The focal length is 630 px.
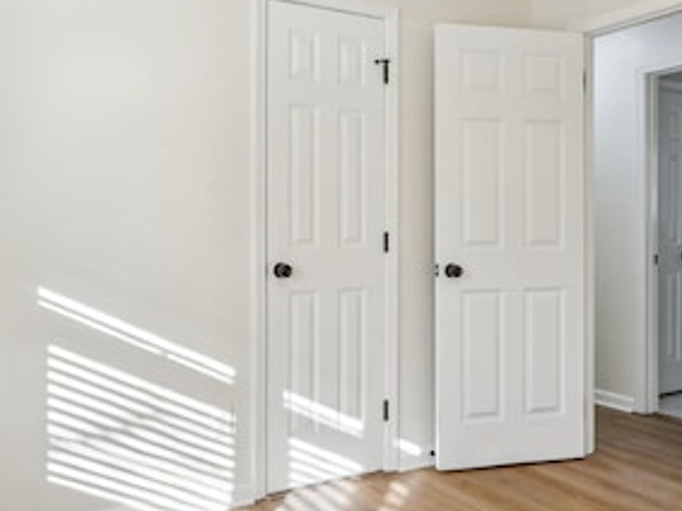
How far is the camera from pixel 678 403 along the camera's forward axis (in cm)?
460

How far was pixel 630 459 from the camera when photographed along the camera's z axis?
3.45m

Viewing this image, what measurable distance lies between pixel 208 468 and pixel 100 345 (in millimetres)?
696

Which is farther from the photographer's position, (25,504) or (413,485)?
(413,485)

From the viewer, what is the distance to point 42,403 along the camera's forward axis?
2.16 meters

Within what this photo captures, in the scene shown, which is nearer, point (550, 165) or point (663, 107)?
point (550, 165)

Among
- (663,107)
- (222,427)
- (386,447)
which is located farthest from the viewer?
(663,107)

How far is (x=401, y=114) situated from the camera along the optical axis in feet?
10.1

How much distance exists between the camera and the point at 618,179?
177 inches

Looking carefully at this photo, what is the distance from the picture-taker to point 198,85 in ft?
8.20

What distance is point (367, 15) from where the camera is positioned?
2.97 metres

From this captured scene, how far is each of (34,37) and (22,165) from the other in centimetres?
47

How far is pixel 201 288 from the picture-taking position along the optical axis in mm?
2515

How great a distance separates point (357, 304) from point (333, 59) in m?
1.12

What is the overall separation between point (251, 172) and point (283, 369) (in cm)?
86

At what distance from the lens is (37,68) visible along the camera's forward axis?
2131 mm

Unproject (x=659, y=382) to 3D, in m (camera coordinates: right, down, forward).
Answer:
(2.05, 0.84, 4.59)

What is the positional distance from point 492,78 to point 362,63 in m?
0.68

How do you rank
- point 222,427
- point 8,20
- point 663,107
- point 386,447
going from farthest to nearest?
point 663,107
point 386,447
point 222,427
point 8,20

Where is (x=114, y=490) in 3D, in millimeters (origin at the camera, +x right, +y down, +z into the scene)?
(-881, 901, 2313)

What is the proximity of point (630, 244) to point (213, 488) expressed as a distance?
3.16 meters

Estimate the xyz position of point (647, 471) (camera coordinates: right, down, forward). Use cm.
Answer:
(141, 103, 328)

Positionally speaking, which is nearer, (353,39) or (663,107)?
(353,39)
